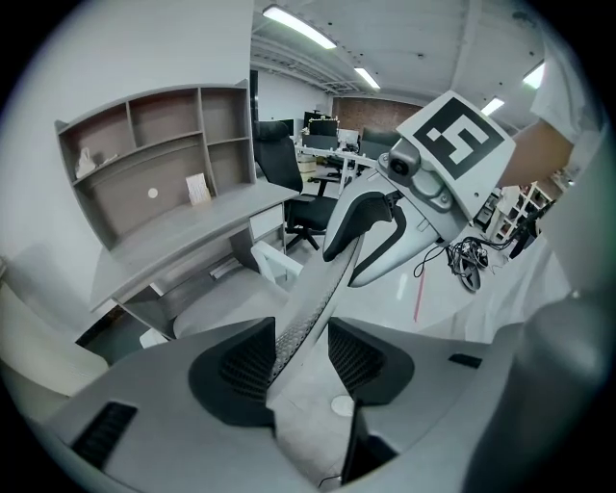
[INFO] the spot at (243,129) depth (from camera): 65.2 cm.
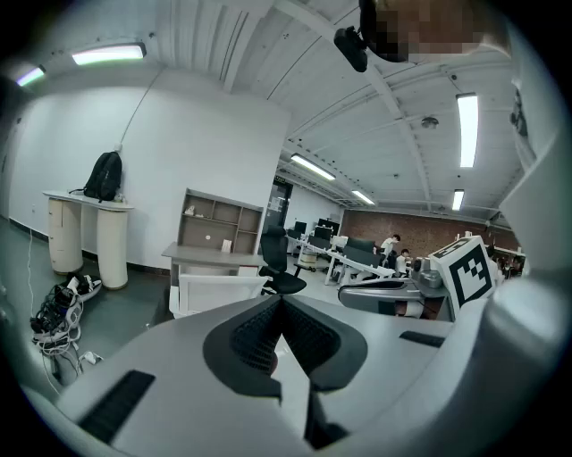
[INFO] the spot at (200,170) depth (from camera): 128.1 cm.
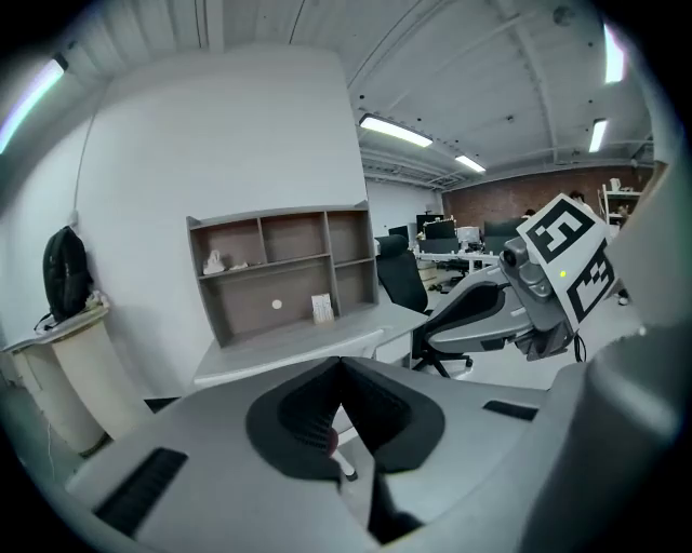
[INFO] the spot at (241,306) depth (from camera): 75.1 cm.
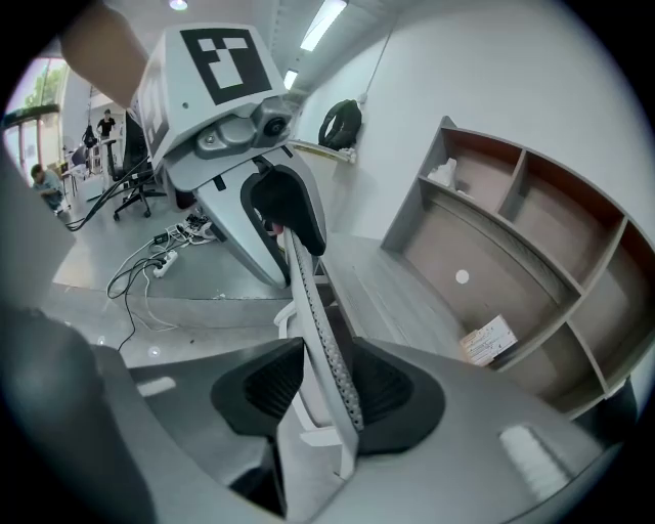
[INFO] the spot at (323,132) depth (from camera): 105.2 cm.
